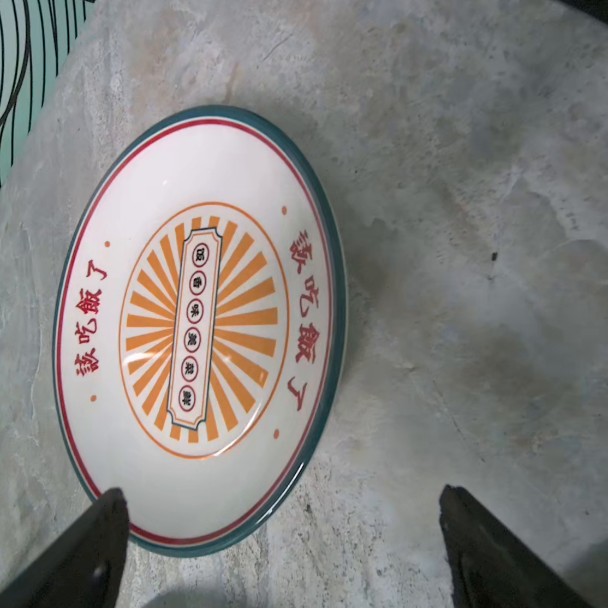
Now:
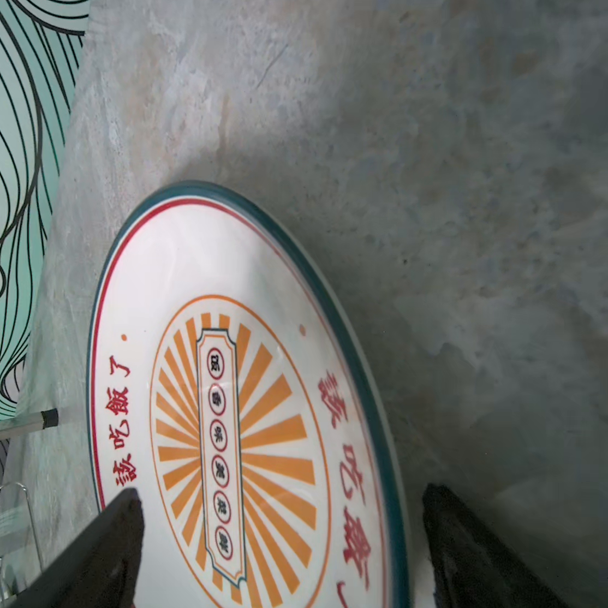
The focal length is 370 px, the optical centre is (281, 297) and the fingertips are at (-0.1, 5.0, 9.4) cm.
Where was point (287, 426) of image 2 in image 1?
[259, 288]
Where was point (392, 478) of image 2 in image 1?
[342, 285]
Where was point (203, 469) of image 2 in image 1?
[175, 343]
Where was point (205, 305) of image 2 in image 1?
[197, 212]
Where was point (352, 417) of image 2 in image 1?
[318, 255]
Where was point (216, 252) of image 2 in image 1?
[217, 166]
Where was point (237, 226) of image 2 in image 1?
[246, 139]
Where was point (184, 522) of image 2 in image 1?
[146, 396]
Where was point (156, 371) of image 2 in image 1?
[135, 273]
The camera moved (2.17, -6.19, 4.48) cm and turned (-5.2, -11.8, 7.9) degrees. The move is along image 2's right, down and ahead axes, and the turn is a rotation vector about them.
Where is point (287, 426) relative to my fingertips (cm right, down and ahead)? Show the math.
Match in image 1: (259, 288)
Lens distortion: small
With the camera's turn undone = (259, 288) rotated by (5.2, 11.8, -7.9) degrees = (332, 252)
Parallax in y = 252 - 426 = -174 px
Pixels from centre = 252 - 297 = -45 px
Depth = (focal length * move down - pixels from centre * move ahead) / parallax = (370 * (-6.19) - (-45) * 4.48) / (-174) = (-2290.3 - (-201.6)) / (-174) = -2088.7 / (-174) = 12.0 cm
Right of the camera: about 0.2 cm
Down from the camera: about 3.9 cm
From the fingertips = (right, down, depth) - fingertips = (0.2, 3.9, 12.0) - (-0.1, 5.0, 9.4) = (0.3, -1.1, 2.6) cm
Would closing now pinch that exact spot? no
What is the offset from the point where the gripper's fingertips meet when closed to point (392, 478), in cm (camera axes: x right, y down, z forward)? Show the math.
Match in image 1: (342, 285)
Lens distortion: small
With the camera's turn undone = (342, 285) rotated by (5.2, 11.8, -7.9) degrees = (420, 235)
Parallax in y = 235 - 478 = -243 px
Pixels from centre = 235 - 297 = -62 px
Depth = (focal length * move down - pixels from centre * move ahead) / parallax = (370 * (-6.19) - (-62) * 4.48) / (-243) = (-2290.3 - (-277.76)) / (-243) = -2012.54 / (-243) = 8.3 cm
Right of the camera: about 2.5 cm
Down from the camera: about 3.8 cm
From the fingertips = (right, down, depth) - fingertips = (2.5, 3.8, 8.3) - (-0.1, 5.0, 9.4) = (2.6, -1.2, -1.1) cm
Would closing now pinch that exact spot? maybe
